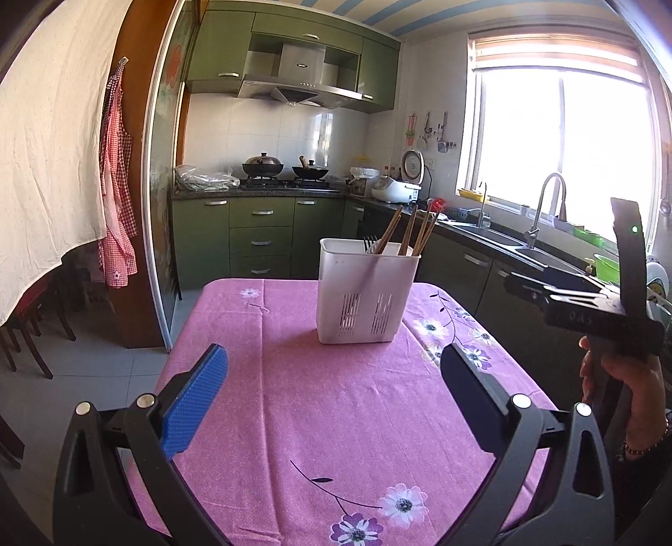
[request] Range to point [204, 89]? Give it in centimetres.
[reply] 145.0 cm
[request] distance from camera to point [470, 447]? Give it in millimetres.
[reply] 227 mm
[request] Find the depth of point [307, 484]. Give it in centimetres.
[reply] 18.9 cm
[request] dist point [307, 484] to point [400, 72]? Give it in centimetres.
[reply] 264.2 cm
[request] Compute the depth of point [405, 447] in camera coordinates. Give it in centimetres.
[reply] 23.6 cm
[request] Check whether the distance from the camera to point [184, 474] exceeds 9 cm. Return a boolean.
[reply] true
